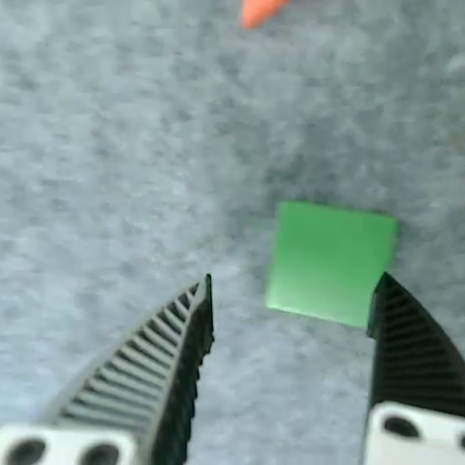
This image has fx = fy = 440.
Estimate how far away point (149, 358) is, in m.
0.10
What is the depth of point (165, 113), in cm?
13.9
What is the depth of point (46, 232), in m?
0.15
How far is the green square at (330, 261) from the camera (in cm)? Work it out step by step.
True size ~ 3.4 cm
Opposite edges: (322, 317), (339, 209)
Size in pixels = sqrt((339 - 322)**2 + (317 - 209)**2) = 109 px
Depth = focal length * true size / size in pixels = 440 * 3.4 / 109 = 13.7 cm
